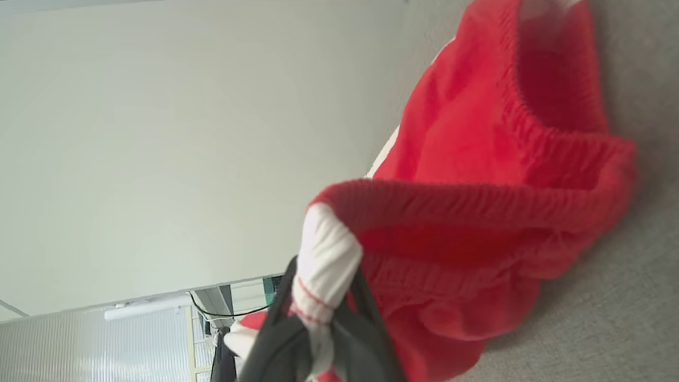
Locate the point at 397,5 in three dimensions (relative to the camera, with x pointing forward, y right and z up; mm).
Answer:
(599, 82, 265)

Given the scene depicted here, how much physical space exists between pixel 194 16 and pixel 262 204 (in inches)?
18.76

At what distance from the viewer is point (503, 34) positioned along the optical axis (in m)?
0.150

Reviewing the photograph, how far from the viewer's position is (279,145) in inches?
30.86

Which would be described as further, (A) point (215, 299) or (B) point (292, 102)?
(A) point (215, 299)

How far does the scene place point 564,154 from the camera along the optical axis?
0.415 feet

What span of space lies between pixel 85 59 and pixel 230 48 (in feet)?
0.663

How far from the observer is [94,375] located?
2194 mm

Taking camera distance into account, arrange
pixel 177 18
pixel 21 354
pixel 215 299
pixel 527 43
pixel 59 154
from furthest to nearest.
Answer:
1. pixel 21 354
2. pixel 215 299
3. pixel 59 154
4. pixel 177 18
5. pixel 527 43

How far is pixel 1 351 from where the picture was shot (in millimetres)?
2212

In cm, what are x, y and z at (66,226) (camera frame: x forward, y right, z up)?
(80.6, -58.3, -7.4)

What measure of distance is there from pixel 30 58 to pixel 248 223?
0.565m

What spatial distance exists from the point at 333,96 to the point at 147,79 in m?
0.301

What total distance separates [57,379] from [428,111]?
9.396 ft

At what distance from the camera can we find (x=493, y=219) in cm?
12.0

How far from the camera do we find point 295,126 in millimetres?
753

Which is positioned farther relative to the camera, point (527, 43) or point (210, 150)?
point (210, 150)

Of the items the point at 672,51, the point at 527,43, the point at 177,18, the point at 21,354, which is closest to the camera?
the point at 672,51

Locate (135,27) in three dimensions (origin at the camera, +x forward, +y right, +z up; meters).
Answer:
(0.536, -0.275, 0.219)

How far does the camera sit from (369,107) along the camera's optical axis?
2.484 ft

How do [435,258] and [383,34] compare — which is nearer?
[435,258]

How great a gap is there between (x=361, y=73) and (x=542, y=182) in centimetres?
58.7

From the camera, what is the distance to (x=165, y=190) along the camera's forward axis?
807 mm
